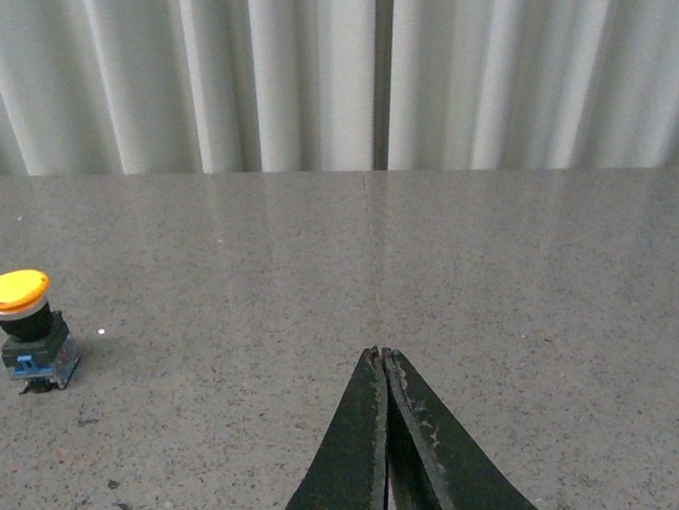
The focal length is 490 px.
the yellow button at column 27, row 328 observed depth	285 mm
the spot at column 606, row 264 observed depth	458 mm
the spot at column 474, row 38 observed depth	601 mm
